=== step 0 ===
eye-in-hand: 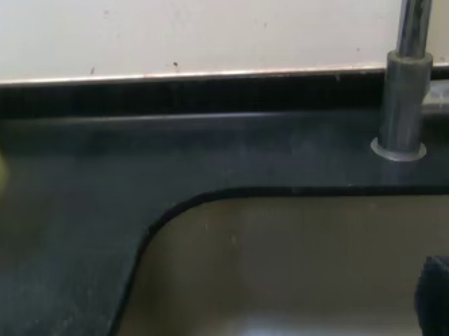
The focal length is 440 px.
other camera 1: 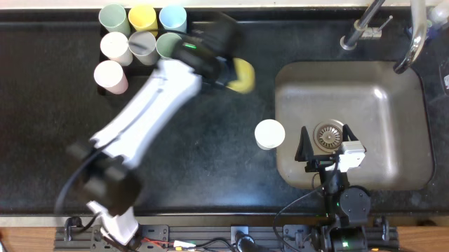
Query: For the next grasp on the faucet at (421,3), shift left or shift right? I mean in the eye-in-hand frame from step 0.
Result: Right
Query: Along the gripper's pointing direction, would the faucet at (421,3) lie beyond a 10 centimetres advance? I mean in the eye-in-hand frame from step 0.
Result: Yep
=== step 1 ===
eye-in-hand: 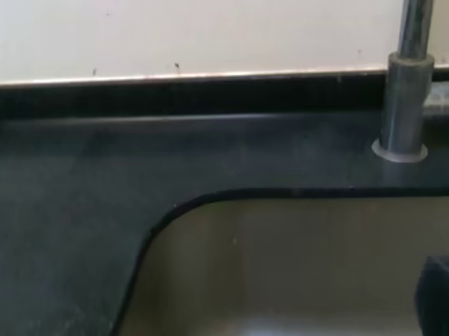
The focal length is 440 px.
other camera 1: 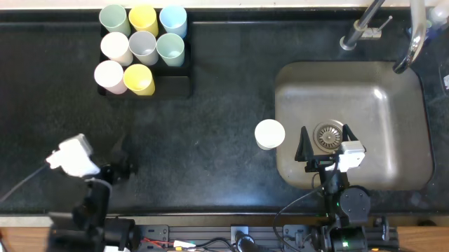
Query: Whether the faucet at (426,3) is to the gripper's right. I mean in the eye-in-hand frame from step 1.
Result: Yep
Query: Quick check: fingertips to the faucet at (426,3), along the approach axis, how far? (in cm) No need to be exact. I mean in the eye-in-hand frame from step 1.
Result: 31 centimetres
